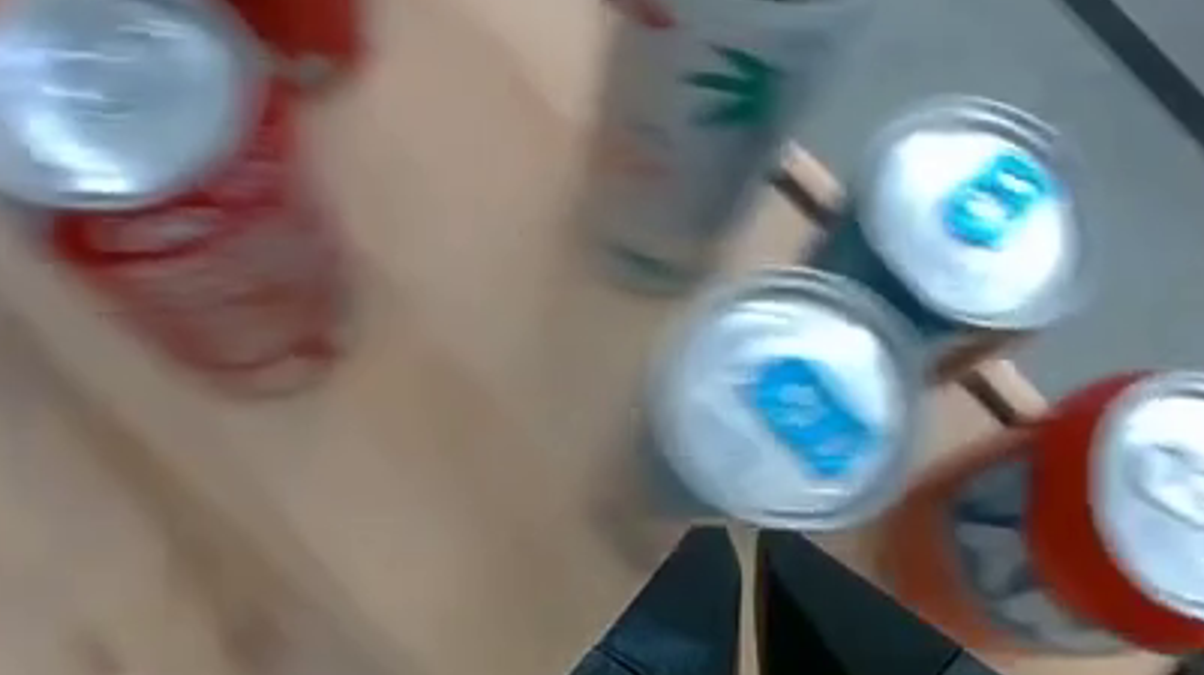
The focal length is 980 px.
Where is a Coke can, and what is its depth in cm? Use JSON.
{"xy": [115, 103], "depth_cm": 19.0}
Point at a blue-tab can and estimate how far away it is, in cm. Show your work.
Pixel: (956, 238)
Edges: (872, 147), (1069, 310)
Apparent span = sqrt((1069 - 872)**2 + (310 - 147)**2) = 256 px
True span ~ 5.2 cm
Depth = focal length * true span / apparent span = 980 * 5.2 / 256 = 19.9 cm
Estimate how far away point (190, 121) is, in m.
0.192
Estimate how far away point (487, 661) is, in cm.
29.2
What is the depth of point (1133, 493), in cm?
20.5
